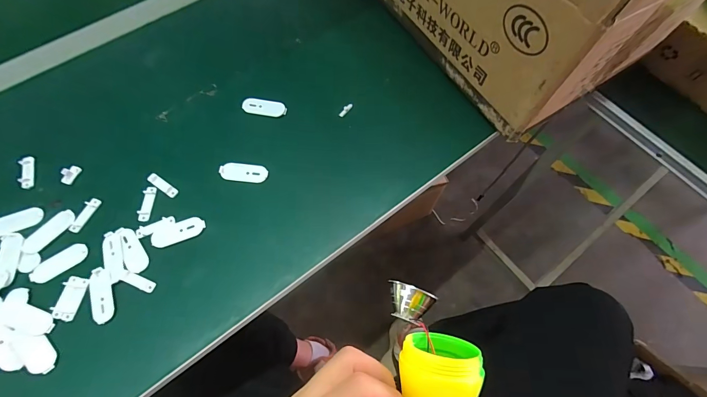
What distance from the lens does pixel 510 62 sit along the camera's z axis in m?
0.31

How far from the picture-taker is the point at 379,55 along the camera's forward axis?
42.0 centimetres

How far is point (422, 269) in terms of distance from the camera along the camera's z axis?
1.11 m

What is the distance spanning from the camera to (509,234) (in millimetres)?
1148

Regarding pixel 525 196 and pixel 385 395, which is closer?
pixel 385 395

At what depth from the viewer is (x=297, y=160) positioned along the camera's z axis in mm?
361

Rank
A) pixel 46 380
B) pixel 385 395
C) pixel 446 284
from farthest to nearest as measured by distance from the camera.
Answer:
pixel 446 284 → pixel 46 380 → pixel 385 395

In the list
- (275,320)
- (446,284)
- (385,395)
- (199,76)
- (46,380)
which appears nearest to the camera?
(385,395)

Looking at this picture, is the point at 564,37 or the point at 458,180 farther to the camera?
the point at 458,180

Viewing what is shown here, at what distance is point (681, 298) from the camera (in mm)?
1046

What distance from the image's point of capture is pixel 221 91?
0.40 meters

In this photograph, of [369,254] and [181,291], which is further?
[369,254]

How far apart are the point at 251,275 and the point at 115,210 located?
0.16m

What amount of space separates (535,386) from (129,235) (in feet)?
2.16

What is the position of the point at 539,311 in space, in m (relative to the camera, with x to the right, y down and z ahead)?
(0.326, 0.199, 0.582)

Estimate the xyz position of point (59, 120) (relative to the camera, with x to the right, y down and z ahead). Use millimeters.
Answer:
(-333, -88, 376)

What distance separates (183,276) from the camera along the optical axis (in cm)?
31.3

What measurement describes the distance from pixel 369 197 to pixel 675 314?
1.25m

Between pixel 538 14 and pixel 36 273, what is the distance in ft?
1.62

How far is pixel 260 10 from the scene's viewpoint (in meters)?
0.45

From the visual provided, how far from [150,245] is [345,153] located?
21.6 cm

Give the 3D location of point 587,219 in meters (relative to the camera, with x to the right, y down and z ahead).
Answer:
(0.801, 0.071, 1.139)

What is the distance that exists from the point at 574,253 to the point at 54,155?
1.23 meters
